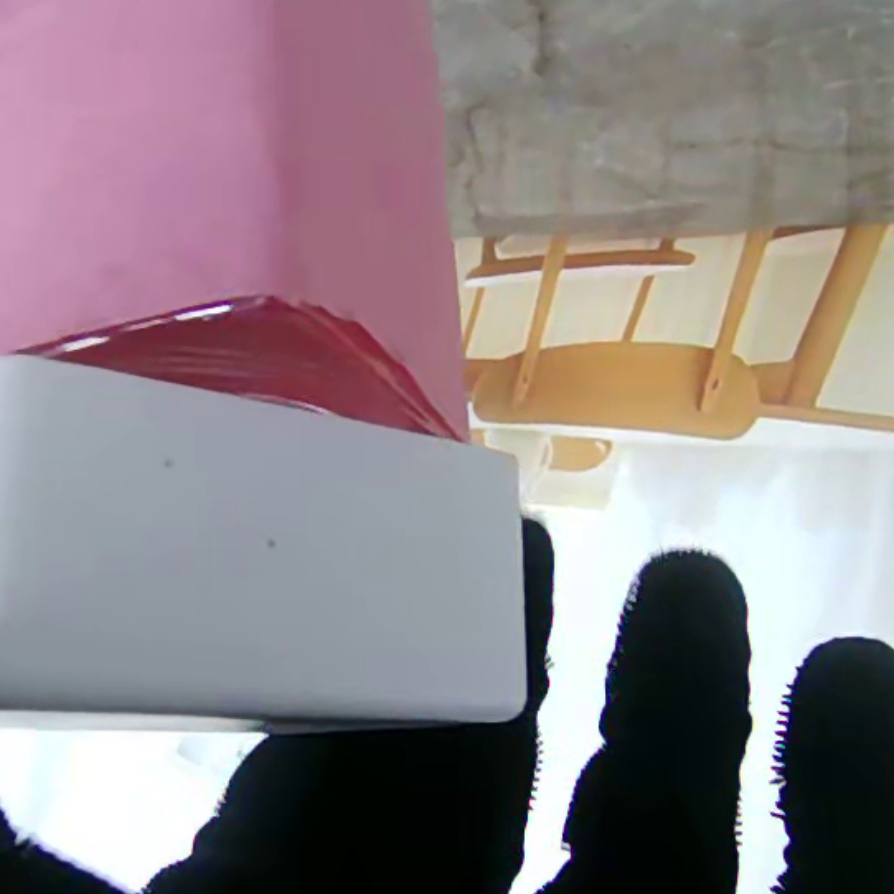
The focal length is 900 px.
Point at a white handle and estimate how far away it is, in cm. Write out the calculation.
Location: (223, 546)
Endpoints: (219, 717), (244, 398)
Span in pixels = sqrt((244 - 219)^2 + (717 - 398)^2) = 320 px
Real span: about 2.9 cm
Depth = focal length * real span / span in pixels = 900 * 2.9 / 320 = 8.2 cm
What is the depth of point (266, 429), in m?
0.09
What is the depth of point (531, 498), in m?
0.53
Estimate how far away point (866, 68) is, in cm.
32.8
